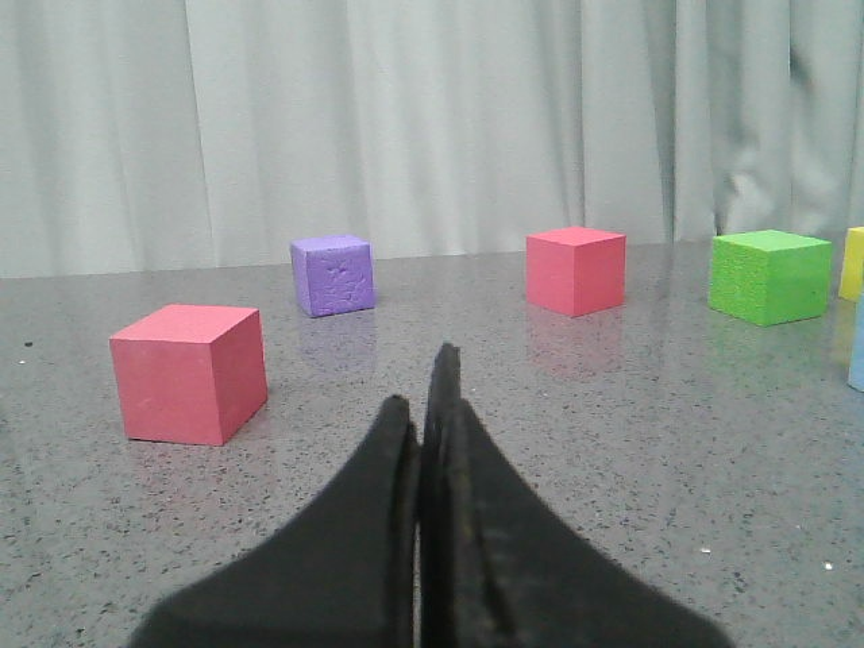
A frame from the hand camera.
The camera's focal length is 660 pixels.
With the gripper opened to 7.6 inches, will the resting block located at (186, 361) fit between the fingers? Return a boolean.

true

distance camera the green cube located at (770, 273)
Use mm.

about 497 millimeters

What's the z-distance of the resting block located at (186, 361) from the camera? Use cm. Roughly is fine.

about 35 centimeters

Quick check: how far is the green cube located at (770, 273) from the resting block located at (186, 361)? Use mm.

about 411 millimeters

